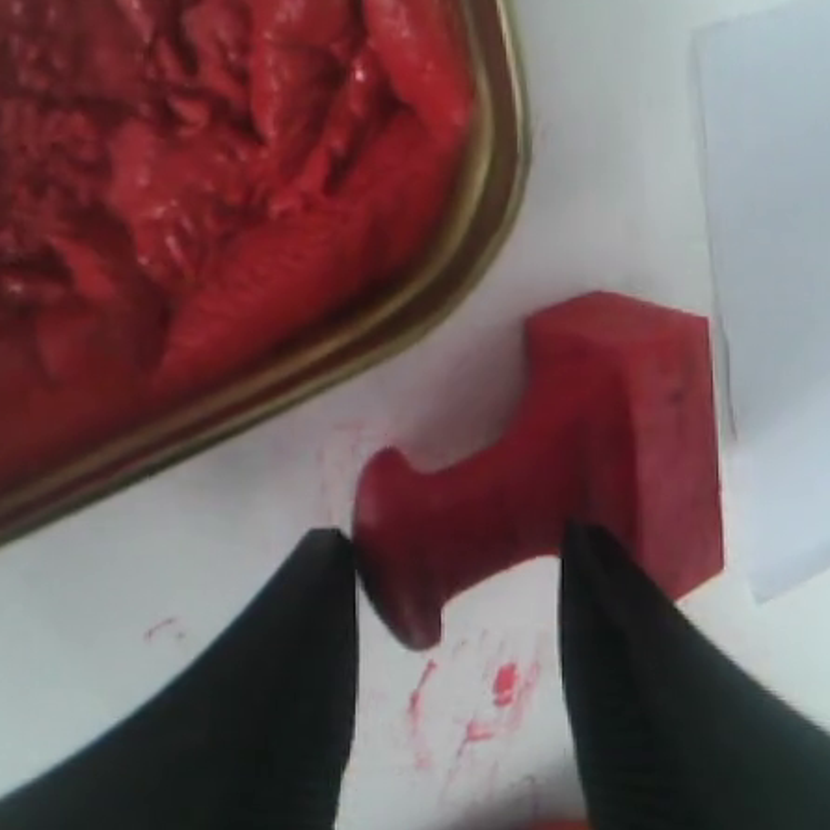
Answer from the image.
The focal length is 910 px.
Prompt: What would it take, sideways and vertically, for the arm to point at the red stamp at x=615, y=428?
Response: right by 2.1 centimeters, then up by 1.9 centimeters

Prompt: how far forward along the approach axis is the red stamp relative to the finger tips
Response: about 0.9 centimeters

